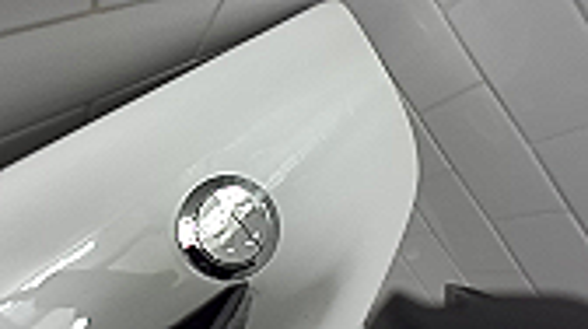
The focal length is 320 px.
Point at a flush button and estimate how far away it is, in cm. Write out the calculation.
Location: (229, 225)
Opposite edges: (176, 227), (278, 227)
Apparent size = 278 − 176 = 102 px
Actual size ≈ 6.0 cm
Depth = focal length × actual size ÷ apparent size = 320 × 6.0 ÷ 102 = 18.8 cm
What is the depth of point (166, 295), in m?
0.158
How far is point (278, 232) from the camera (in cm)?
19.7
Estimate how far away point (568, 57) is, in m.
0.254
